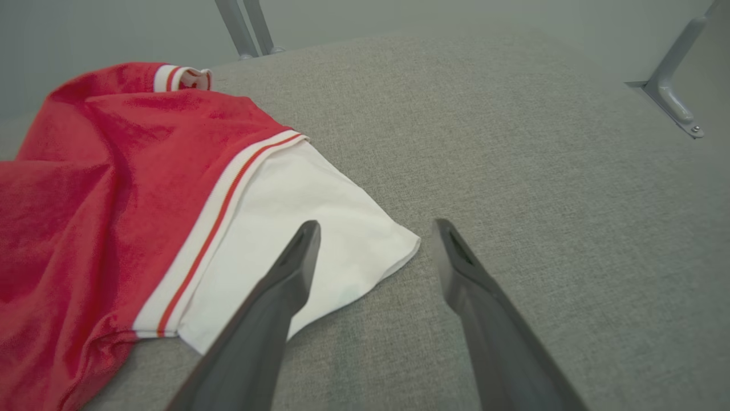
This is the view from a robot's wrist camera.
Q: I'd like the distance from the camera to the spot at pixel (565,176). In millimetres, please.
A: 184 millimetres.
Q: Depth estimate for the spot at pixel (191,306), please. In millimetres, please.
A: 137 millimetres.
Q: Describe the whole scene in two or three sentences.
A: A red cloth item with striped trim and a white piece of cloth lie on the left and middle of a grey, woven-looking surface. Two dark gripper fingers come in from the bottom edge, one of them over the white cloth. Grey metal parts stand at the far edge and at the upper right, with a plain pale background behind.
Q: What depth would a depth sensor at the camera report for the grey bracket at (669,96)? In millimetres, please.
A: 658 millimetres.
Q: please estimate depth for the spot at pixel (105,89)
In millimetres, please.
A: 189 millimetres.
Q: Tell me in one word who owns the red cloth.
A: Unknown
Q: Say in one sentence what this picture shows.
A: A gripper's two dark fingers reach over a grey fabric-like surface where a red cloth item with white-and-red striped trim lies beside a piece of white cloth.
